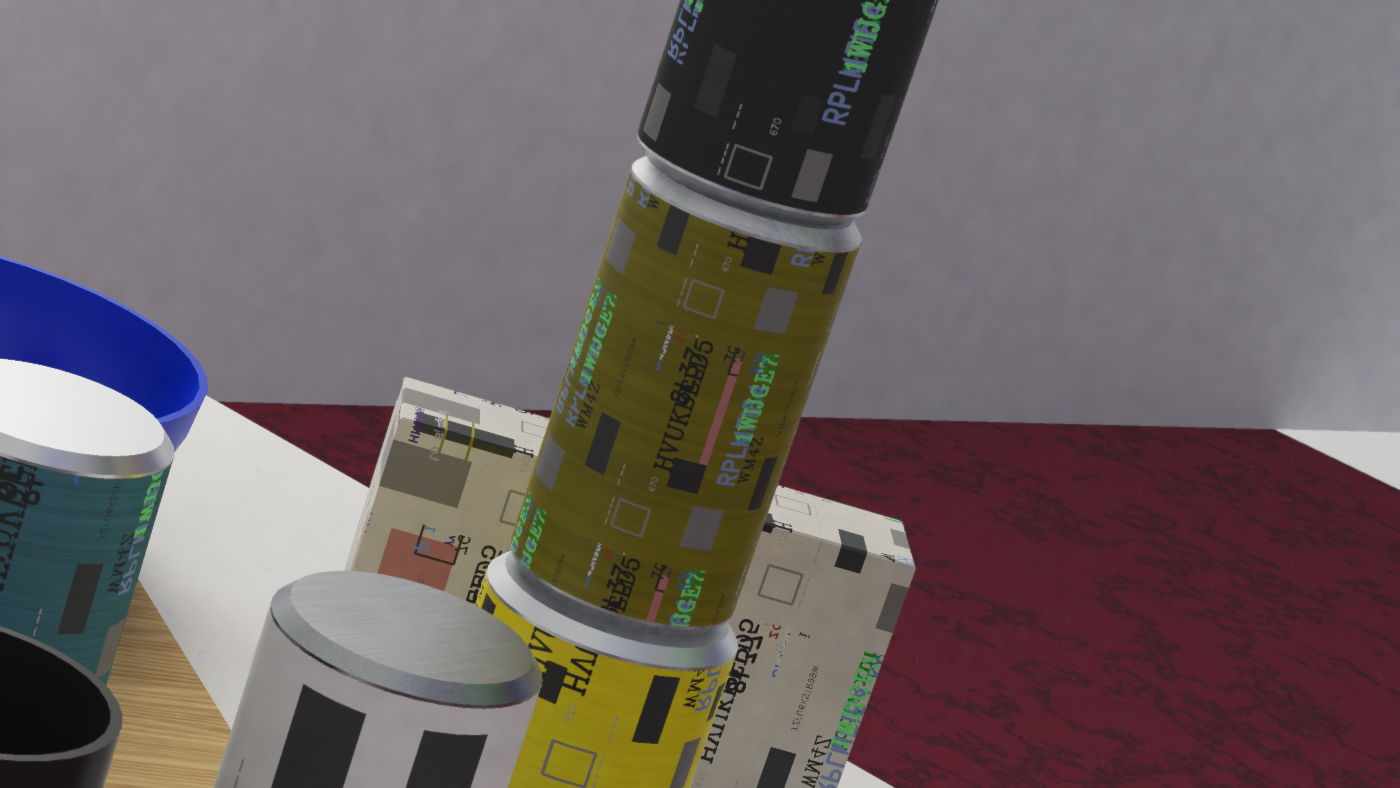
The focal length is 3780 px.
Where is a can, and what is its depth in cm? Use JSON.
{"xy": [678, 407], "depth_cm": 101.7}
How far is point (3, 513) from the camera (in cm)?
102.3
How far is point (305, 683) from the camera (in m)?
0.963
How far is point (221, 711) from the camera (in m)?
1.181
